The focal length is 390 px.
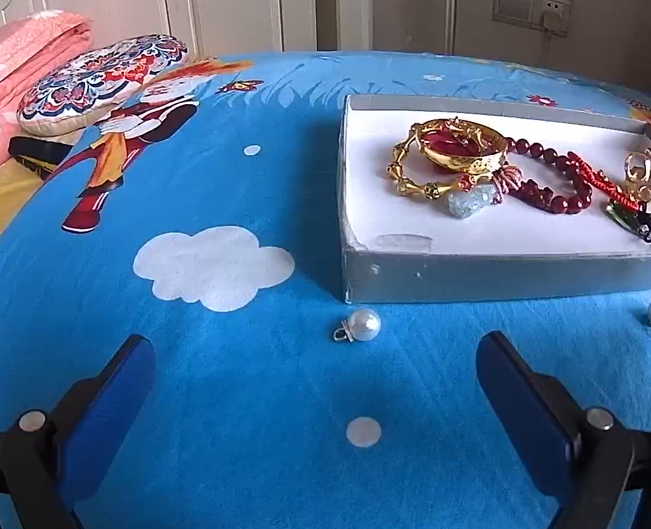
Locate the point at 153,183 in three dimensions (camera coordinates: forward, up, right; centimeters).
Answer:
(25.9, 5.7, -12.4)

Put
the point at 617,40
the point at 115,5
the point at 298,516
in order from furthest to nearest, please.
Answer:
1. the point at 115,5
2. the point at 617,40
3. the point at 298,516

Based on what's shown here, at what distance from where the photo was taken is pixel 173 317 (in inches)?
6.90

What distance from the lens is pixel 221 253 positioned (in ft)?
0.67

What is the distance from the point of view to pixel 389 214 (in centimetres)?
21.8

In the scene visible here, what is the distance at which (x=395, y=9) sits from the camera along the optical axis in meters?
0.71

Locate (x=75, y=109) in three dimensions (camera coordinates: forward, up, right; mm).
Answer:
(526, 253, -423)

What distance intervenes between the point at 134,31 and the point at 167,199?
94.9cm

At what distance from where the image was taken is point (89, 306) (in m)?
0.18

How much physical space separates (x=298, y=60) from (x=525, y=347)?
397 millimetres

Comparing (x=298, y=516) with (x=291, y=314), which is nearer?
(x=298, y=516)

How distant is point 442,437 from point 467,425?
0.01m

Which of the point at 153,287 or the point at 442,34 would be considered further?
the point at 442,34

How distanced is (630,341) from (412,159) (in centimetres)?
18.0

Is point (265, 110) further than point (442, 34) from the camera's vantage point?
No

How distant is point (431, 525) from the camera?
10.9 centimetres

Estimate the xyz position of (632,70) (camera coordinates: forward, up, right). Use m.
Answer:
(0.604, 0.418, 0.710)

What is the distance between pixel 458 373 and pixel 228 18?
929 mm

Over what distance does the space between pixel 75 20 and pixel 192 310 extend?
1154mm

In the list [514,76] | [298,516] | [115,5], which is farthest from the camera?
[115,5]

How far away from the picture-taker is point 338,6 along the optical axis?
68.4 centimetres

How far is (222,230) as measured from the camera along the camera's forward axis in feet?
0.71

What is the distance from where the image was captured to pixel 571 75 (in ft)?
1.44
